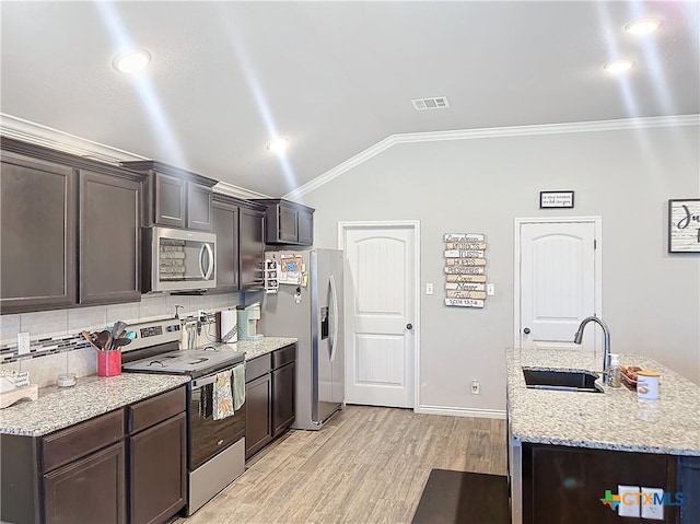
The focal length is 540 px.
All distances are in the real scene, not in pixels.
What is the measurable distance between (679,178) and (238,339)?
4191 millimetres

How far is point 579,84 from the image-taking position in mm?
3979

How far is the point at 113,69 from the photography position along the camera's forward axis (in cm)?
271

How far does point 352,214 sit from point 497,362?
207 centimetres

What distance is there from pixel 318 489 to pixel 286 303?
181cm

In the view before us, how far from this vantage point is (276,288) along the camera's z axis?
196 inches

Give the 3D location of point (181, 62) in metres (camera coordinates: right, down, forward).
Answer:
(-0.90, -1.06, 2.87)

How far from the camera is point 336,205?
5.71m

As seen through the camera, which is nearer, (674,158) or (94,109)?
(94,109)

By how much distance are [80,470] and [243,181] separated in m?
3.02

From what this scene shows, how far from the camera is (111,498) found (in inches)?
103

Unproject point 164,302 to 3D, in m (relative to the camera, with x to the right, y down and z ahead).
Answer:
(-1.39, 0.30, 4.05)

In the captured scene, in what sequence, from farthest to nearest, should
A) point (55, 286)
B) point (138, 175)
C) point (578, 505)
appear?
1. point (138, 175)
2. point (55, 286)
3. point (578, 505)

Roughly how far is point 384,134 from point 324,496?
10.9ft

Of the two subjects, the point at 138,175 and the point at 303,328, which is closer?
the point at 138,175

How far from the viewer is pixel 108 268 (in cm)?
301

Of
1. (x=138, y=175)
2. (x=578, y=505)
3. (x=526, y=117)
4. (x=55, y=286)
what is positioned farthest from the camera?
(x=526, y=117)

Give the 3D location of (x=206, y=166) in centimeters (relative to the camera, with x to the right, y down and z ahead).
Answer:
(-114, -76, 429)

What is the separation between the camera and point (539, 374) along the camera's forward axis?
325cm

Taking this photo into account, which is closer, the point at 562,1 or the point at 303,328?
the point at 562,1

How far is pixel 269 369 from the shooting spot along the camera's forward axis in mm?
4398

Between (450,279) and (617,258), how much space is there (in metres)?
1.52

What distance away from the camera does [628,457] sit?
6.71 ft
